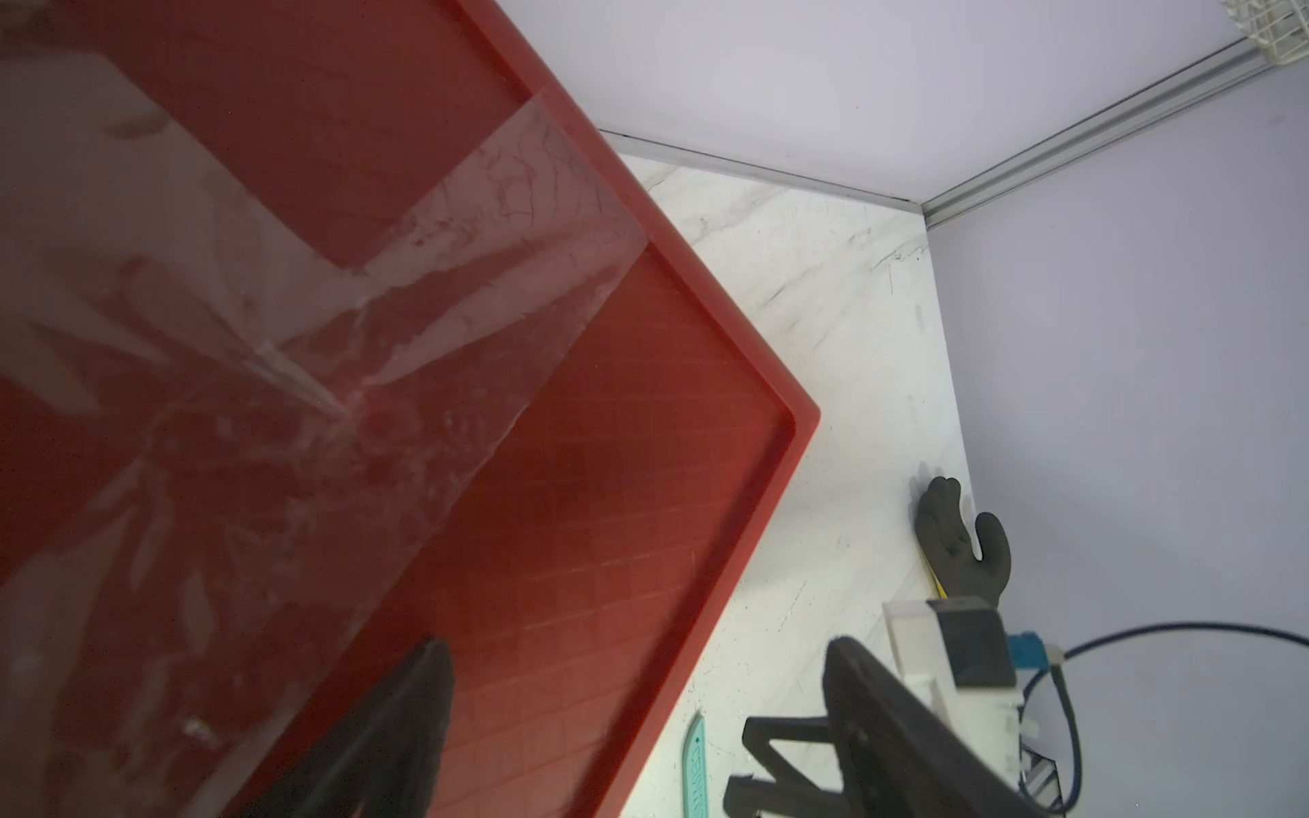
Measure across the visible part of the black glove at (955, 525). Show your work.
Actual span ≈ 16.5 cm
Endpoints: (933, 479), (994, 605)
Apparent span = sqrt((994 - 933)^2 + (605 - 479)^2) = 140 px
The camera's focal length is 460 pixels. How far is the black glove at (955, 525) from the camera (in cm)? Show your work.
Depth = focal length * actual span / apparent span = 460 * 16.5 / 140 = 54.2 cm
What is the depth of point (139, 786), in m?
0.074
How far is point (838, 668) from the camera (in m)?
0.089
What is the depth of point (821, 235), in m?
0.523
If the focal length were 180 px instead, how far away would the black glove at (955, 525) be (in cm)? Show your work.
Depth = focal length * actual span / apparent span = 180 * 16.5 / 140 = 21.2 cm
